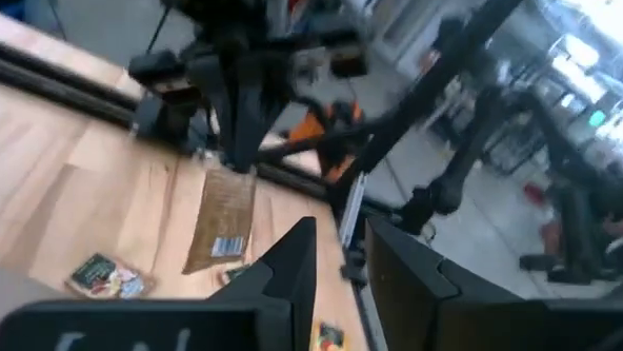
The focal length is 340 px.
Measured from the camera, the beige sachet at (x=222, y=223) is 0.21 m away.
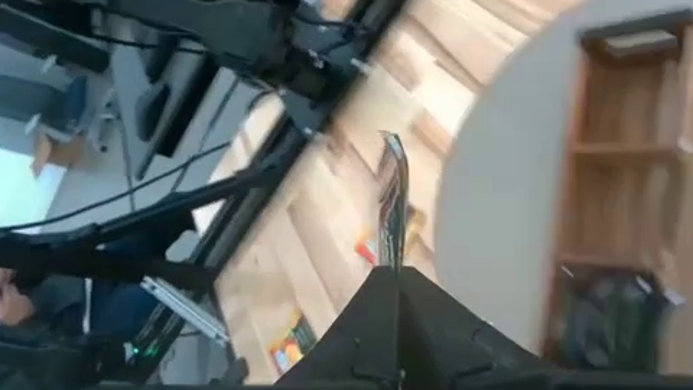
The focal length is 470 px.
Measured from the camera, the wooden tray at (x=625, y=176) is 0.33 m away.
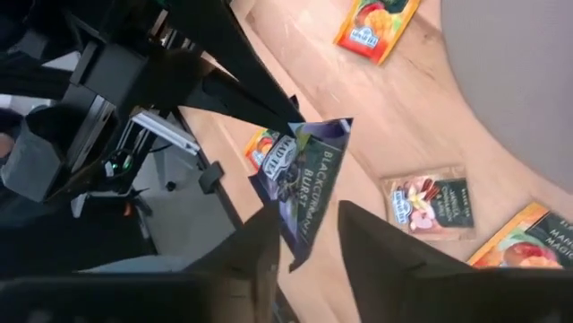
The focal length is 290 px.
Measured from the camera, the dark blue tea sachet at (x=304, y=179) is 0.13 m away.
